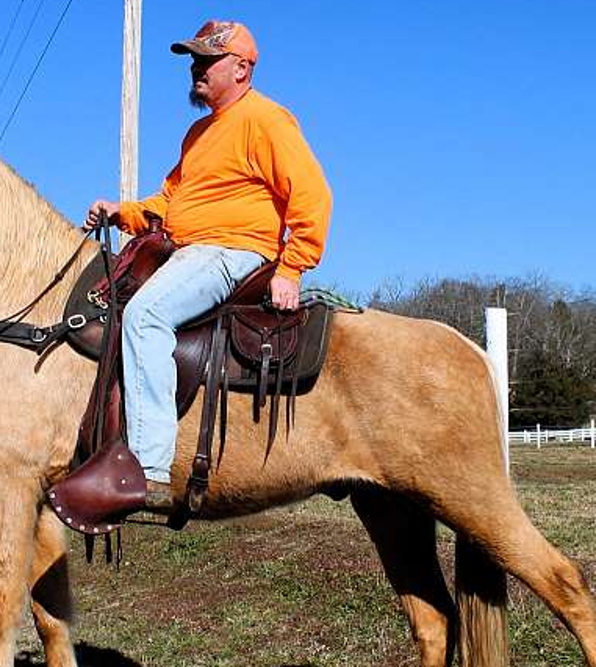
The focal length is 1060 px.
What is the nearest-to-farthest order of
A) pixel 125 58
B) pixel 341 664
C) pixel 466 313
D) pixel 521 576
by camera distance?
pixel 521 576
pixel 341 664
pixel 125 58
pixel 466 313

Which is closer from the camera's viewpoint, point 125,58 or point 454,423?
point 454,423

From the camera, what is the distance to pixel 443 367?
572 cm

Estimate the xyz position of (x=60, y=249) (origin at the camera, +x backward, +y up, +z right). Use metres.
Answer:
(-6.09, 0.48, -1.38)

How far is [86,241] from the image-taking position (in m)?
6.18

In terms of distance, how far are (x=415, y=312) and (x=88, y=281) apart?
1997 inches

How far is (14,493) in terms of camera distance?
18.0ft

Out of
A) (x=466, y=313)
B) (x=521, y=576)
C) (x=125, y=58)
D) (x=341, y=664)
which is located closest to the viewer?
(x=521, y=576)

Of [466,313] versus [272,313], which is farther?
[466,313]

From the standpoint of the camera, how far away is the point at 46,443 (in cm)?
553

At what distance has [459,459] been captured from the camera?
5.60 metres

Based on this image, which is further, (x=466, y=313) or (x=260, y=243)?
(x=466, y=313)

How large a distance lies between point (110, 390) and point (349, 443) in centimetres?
130

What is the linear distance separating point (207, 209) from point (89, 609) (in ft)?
22.4

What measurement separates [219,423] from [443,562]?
15.1ft

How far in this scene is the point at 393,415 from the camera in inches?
220

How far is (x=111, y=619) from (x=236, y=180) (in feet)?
20.7

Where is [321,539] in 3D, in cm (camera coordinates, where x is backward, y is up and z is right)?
(-1208, -234, 26)

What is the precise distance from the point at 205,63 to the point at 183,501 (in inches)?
93.8

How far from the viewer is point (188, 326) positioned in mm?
5664

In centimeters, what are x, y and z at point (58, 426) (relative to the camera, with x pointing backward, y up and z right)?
(-558, -49, -127)

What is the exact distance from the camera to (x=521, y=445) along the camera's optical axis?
4602 cm

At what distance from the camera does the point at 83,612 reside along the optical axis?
36.7 feet
